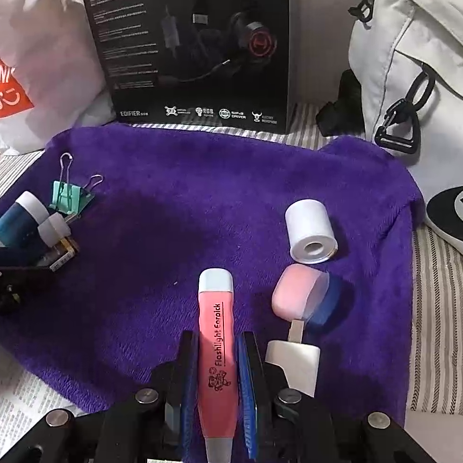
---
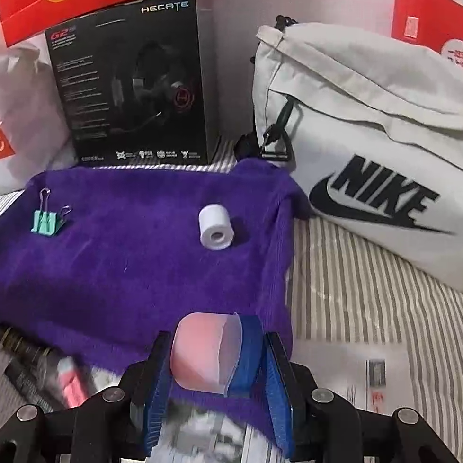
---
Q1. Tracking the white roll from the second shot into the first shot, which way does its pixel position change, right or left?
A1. right

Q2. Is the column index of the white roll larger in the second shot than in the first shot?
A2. no

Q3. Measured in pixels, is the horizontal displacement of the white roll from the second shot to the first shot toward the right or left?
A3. right

